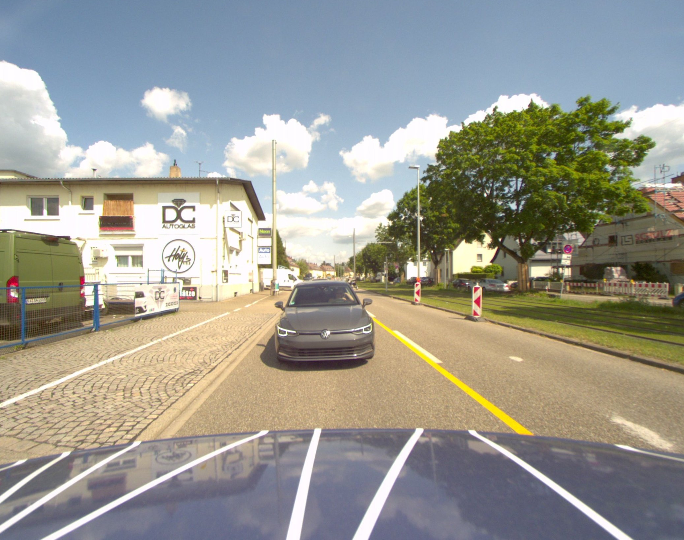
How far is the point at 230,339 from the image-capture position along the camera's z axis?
7.77 m

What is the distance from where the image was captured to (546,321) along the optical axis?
37.5 feet

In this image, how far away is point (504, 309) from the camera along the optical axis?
1555cm

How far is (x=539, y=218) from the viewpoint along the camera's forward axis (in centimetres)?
2111

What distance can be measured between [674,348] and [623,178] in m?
18.3

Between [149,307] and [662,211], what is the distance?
128 ft

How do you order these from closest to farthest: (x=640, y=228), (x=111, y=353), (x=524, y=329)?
(x=111, y=353), (x=524, y=329), (x=640, y=228)

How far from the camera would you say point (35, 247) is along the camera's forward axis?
6721 millimetres

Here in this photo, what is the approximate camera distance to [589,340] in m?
8.06

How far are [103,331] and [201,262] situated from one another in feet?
30.9

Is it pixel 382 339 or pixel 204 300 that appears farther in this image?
pixel 204 300

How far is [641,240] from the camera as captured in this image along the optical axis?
28.7m

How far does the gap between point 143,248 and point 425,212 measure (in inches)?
1244

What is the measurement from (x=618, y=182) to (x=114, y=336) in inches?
1158

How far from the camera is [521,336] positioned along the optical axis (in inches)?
344

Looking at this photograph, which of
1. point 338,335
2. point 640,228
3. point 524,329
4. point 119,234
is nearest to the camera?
point 338,335

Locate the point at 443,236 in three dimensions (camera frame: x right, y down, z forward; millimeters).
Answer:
(11820, -3849, 36860)

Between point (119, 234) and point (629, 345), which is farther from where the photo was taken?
point (119, 234)

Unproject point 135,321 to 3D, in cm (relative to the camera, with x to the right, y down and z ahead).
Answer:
(-663, 166, 905)

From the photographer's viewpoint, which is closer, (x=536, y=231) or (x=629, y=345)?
(x=629, y=345)

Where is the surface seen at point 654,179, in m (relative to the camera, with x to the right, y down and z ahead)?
(26.07, -7.54, 27.86)

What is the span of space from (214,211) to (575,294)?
98.9 feet

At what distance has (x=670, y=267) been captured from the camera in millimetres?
27394
